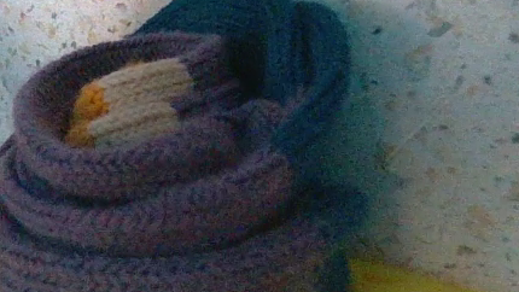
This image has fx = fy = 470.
To touch the rolled sock at (156,231), the robot must shift its gripper 1 centimetre to the left, 3 centimetres up and 2 centimetres back.
